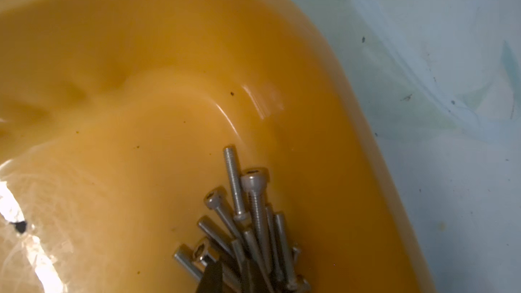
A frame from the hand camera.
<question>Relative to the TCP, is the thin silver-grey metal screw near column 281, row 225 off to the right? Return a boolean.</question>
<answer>True</answer>
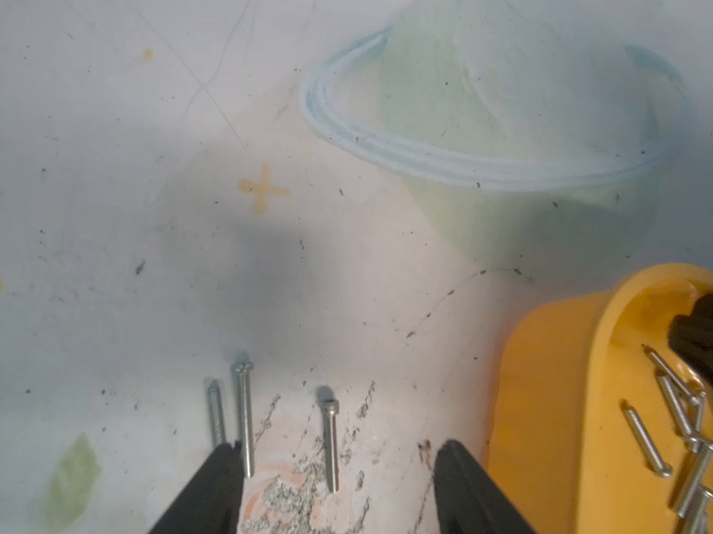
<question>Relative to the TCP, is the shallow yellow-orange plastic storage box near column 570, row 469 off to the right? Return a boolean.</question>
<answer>True</answer>
